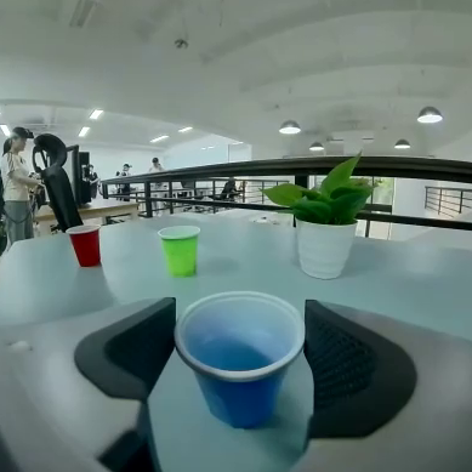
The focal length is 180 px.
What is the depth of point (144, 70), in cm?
254.4
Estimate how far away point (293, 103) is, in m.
4.852
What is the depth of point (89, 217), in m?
1.139
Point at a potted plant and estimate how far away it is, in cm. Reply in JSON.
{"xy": [324, 227], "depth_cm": 27.4}
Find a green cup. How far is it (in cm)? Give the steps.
Pixel: (180, 250)
Endpoints: (163, 251), (197, 251)
Size in pixels = 197 − 163 = 34 px
Real size ≈ 5.8 cm
Distance from the camera = focal length × real size / size in pixels = 180 × 5.8 / 34 = 30.7 cm
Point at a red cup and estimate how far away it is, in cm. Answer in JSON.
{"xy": [85, 245], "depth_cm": 30.7}
